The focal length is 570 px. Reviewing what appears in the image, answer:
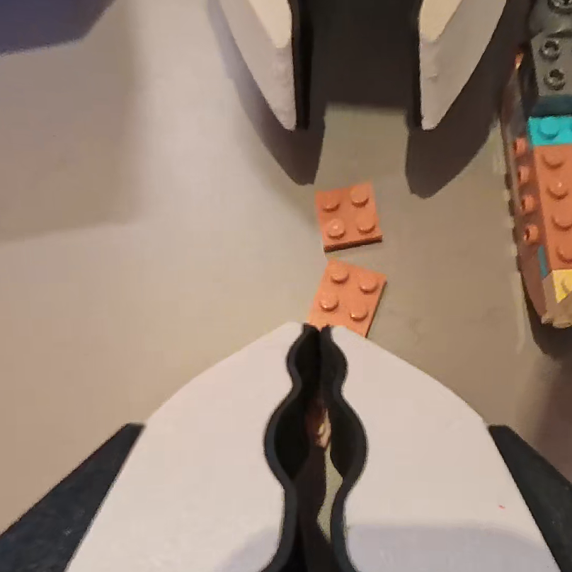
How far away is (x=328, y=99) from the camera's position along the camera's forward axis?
6.93 inches

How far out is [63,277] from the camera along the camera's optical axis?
0.162m

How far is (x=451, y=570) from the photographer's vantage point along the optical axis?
0.210ft

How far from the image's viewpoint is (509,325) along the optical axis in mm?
147

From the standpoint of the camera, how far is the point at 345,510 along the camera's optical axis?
0.074 meters

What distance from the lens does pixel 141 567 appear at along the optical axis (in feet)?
0.219

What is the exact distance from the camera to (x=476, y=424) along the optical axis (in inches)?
3.56

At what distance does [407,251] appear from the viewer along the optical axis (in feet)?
0.514

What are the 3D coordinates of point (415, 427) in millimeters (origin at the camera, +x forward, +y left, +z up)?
(90, -22, -24)

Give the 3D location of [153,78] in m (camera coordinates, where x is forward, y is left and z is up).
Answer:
(0.183, 0.037, 0.057)

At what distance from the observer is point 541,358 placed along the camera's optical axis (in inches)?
5.62

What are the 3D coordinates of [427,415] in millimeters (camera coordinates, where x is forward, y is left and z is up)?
(93, -25, -23)
